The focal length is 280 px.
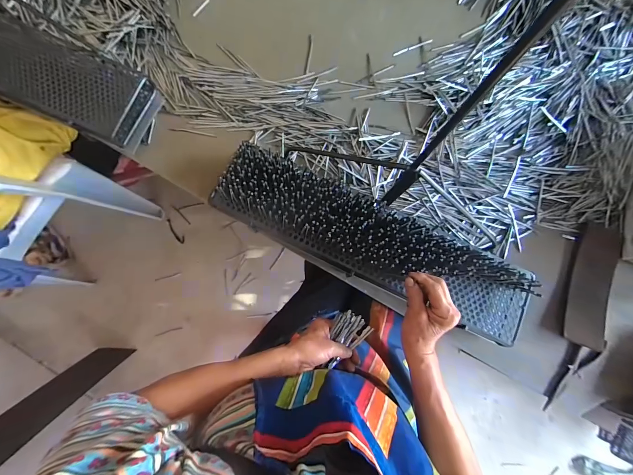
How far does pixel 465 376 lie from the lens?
1.059 m

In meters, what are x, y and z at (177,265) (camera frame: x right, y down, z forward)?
(-0.567, 0.115, 1.150)

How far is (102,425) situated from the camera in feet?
0.908

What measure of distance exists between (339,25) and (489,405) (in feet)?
4.317

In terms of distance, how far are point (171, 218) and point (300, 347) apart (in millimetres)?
945

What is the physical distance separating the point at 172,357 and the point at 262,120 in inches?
36.74

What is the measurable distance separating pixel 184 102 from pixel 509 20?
80.5 centimetres

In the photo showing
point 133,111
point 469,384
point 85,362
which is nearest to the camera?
point 133,111

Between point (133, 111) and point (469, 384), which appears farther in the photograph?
point (469, 384)

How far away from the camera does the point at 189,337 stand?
3.574ft

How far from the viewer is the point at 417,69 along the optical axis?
668 millimetres

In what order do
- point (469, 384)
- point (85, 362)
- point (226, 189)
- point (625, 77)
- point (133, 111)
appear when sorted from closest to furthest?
1. point (226, 189)
2. point (133, 111)
3. point (625, 77)
4. point (85, 362)
5. point (469, 384)

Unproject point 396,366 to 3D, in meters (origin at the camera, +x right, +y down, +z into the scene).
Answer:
(0.154, 0.246, 0.539)

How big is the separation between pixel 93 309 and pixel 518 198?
4.774 ft

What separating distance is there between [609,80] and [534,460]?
1.231 m

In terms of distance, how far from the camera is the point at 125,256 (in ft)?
3.744

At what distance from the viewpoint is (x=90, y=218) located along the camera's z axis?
1129mm

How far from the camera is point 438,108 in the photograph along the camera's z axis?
2.125ft

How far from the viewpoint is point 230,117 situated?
2.101ft

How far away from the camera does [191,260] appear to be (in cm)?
115.5

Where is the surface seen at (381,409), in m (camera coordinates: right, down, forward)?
(0.082, 0.217, 0.355)

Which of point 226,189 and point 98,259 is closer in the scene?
point 226,189

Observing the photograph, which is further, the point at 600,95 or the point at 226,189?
the point at 600,95
